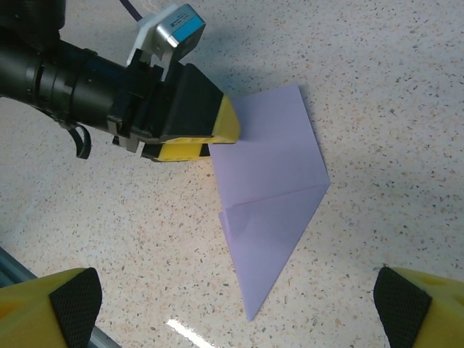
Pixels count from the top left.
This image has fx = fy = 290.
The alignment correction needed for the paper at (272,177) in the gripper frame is 3.6 centimetres to the right and 4.8 centimetres down.
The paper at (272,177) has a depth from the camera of 26.9 centimetres.
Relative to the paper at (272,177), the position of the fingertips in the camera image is lower.
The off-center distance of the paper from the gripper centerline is 3.6 centimetres to the right.
